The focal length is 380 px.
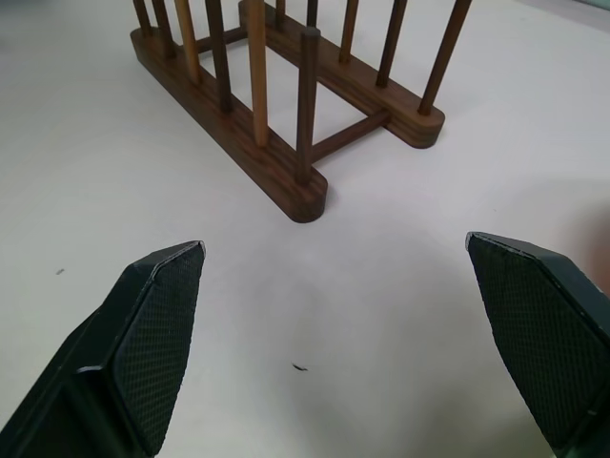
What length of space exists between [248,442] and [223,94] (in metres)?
0.185

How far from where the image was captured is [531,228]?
20.0 cm

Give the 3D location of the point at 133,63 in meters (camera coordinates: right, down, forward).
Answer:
(-0.133, -0.132, 0.299)

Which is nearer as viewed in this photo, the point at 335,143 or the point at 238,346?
the point at 238,346

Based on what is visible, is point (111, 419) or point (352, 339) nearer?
point (111, 419)

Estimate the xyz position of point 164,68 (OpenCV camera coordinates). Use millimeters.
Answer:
(-95, -112, 261)

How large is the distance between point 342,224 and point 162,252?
0.130m

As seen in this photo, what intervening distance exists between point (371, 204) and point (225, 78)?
11.3 cm

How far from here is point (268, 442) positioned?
0.139 meters

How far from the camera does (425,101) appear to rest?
233mm

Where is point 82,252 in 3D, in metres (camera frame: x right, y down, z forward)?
(-0.108, 0.012, 0.186)

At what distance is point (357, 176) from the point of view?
0.738 ft

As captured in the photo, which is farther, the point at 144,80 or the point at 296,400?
the point at 144,80

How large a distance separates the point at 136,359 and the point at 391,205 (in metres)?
0.172

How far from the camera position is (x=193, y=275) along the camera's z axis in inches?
3.71

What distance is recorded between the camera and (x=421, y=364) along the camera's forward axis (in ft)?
0.516

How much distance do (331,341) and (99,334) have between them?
4.65 inches

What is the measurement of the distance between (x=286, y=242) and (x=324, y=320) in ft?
0.152

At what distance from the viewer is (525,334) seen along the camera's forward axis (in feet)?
0.254

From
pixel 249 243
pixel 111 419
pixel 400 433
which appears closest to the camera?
pixel 111 419

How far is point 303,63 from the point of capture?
150mm

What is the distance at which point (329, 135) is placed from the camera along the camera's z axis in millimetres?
246

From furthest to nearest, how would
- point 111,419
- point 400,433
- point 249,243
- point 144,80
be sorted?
1. point 144,80
2. point 249,243
3. point 400,433
4. point 111,419
